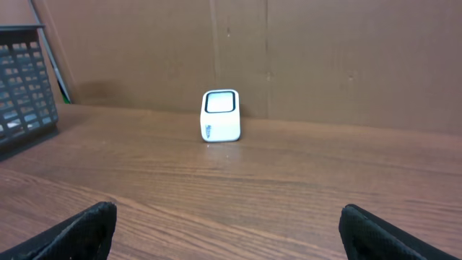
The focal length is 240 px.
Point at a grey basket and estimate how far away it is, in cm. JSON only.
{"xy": [27, 107], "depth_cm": 56.2}
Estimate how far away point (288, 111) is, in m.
0.623
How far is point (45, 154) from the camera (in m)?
0.552
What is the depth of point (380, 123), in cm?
54.8
